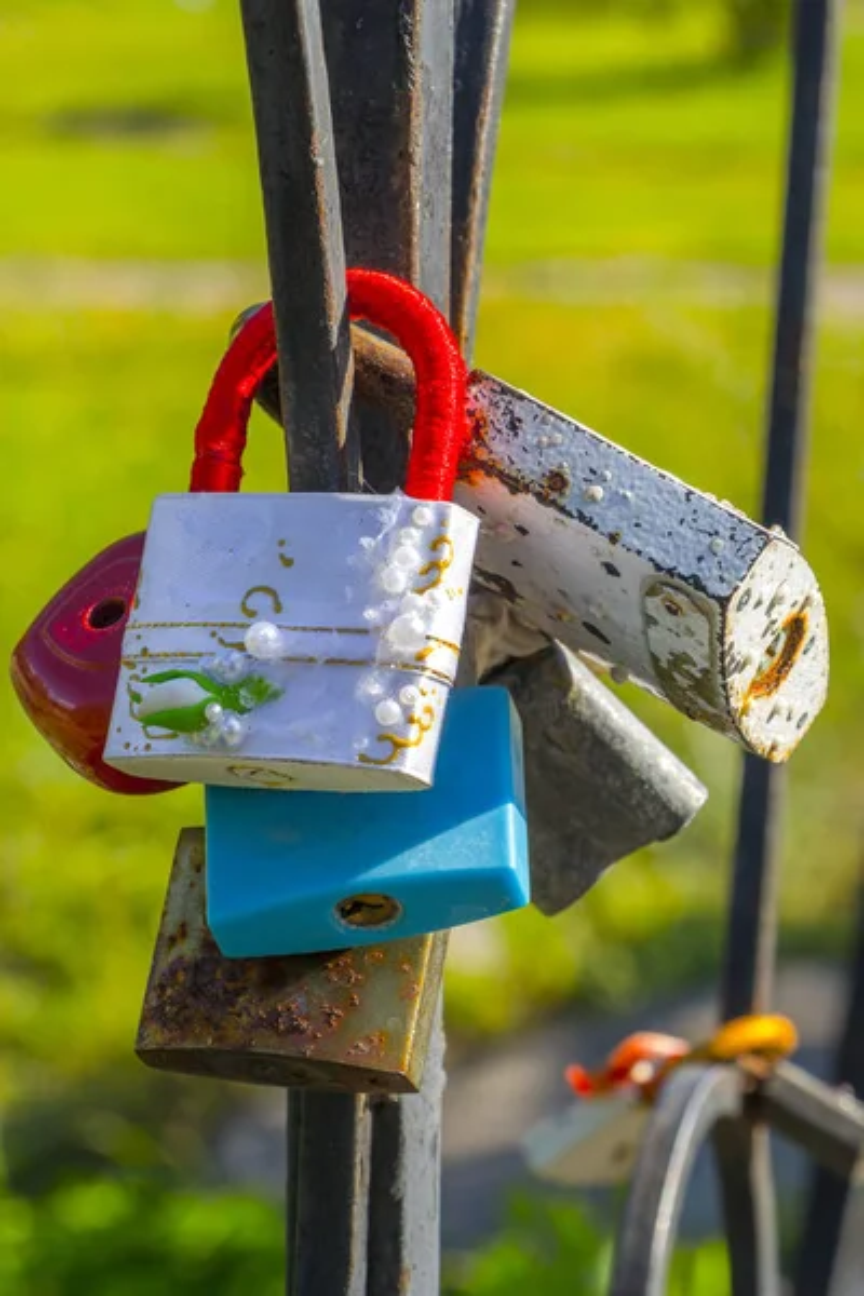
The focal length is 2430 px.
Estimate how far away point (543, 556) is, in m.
0.391
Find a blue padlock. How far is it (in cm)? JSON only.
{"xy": [374, 847], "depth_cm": 38.4}
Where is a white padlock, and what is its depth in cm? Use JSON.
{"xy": [301, 595], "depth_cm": 37.1}
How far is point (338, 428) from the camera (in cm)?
37.1
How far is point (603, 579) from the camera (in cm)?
38.5
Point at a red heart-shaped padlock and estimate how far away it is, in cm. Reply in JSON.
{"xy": [83, 664], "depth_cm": 41.2}
